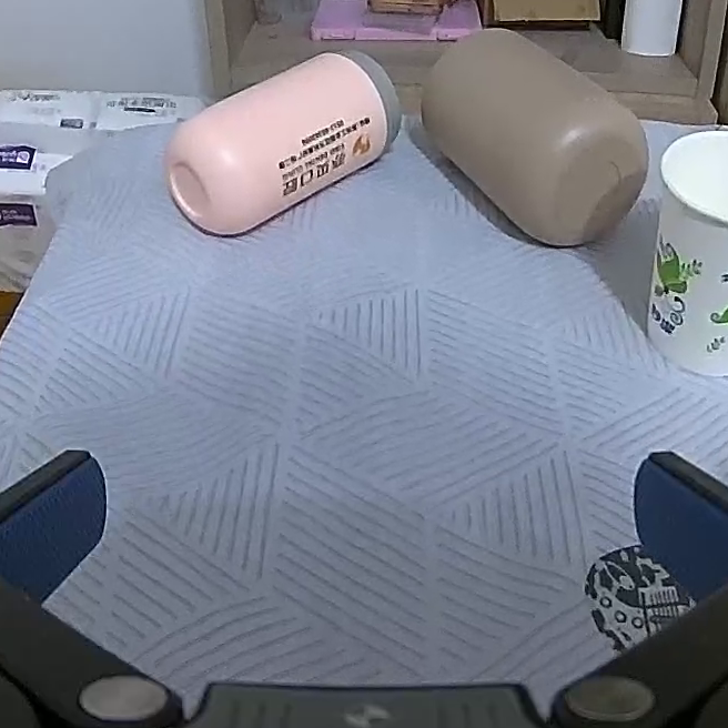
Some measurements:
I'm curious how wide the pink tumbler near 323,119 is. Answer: around 5.8 centimetres
